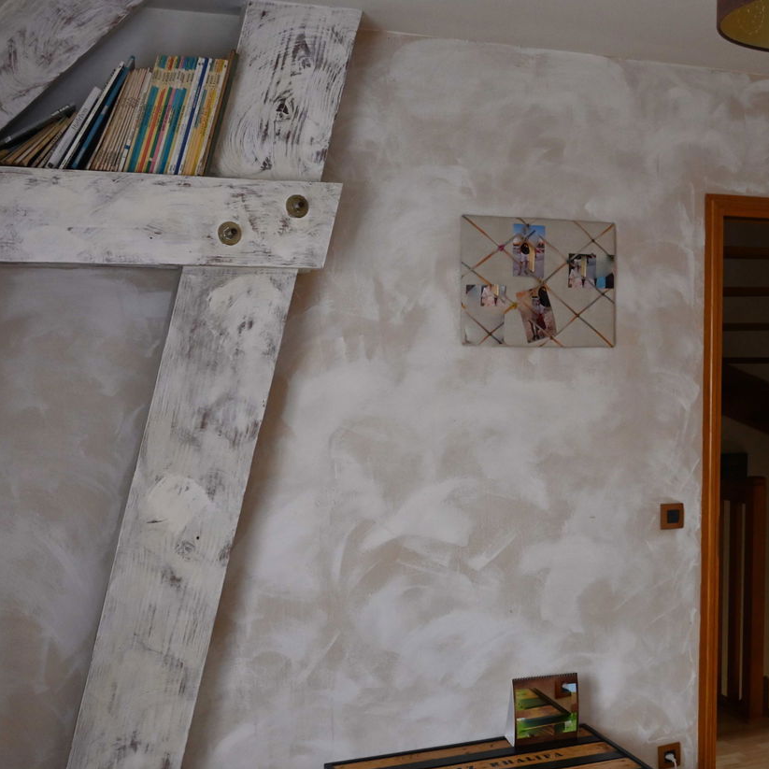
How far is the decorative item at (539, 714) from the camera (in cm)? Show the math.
Endpoints: (544, 675), (544, 742)
Actual span ≈ 20.8 cm
Span in pixels = 742 - 675 = 67 px
Focal length ≈ 1160 px
Depth = focal length * actual span / span in pixels = 1160 * 20.8 / 67 = 360.1 cm
